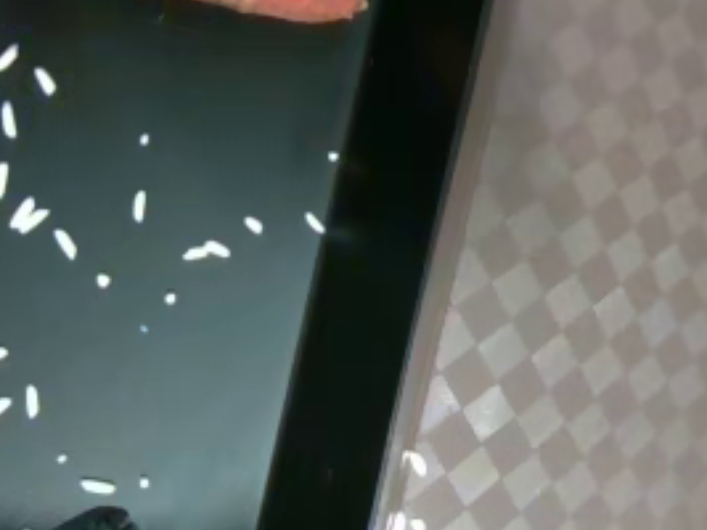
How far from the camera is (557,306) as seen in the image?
23.8 centimetres

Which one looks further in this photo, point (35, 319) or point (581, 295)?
point (581, 295)

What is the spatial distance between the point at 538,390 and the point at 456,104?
93mm

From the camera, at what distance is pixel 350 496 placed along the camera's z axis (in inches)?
7.39

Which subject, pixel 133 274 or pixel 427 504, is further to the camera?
pixel 427 504

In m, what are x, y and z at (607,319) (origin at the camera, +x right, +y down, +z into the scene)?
(0.074, 0.016, 0.245)

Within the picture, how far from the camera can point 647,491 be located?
254 mm

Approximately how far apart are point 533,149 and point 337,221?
60mm

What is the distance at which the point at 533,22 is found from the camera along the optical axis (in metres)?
0.23

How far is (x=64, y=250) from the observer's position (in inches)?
7.58

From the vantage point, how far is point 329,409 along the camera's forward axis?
19.9 centimetres

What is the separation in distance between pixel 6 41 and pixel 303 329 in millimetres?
85

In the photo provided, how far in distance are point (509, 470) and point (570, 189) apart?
0.08m

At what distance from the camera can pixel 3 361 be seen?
0.19 m

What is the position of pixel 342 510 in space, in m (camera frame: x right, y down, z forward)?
(-0.001, 0.052, 0.189)

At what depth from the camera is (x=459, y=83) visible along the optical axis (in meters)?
0.18

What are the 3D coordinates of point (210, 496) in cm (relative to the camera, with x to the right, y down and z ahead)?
(-3.1, 5.2, 20.6)

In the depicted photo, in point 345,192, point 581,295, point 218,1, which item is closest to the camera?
point 218,1

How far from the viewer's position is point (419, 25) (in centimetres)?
19.8

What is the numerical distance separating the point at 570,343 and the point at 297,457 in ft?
0.28

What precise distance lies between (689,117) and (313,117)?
0.12 m

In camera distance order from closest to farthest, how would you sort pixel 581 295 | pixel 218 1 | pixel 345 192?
pixel 218 1, pixel 345 192, pixel 581 295

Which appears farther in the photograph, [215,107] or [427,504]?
[427,504]
